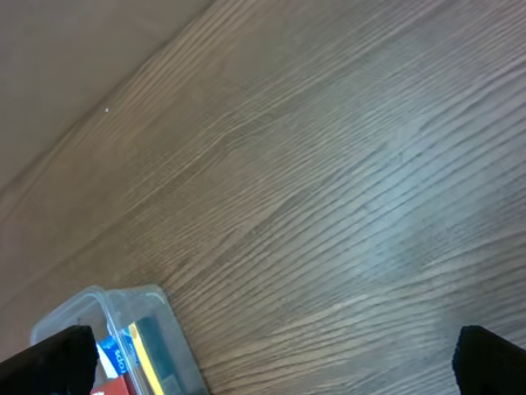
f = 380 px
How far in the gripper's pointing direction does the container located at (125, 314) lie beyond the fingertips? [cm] 25.1 cm.
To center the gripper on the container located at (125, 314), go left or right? Left.
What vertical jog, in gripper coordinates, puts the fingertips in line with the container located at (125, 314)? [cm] Down 20.2 cm.
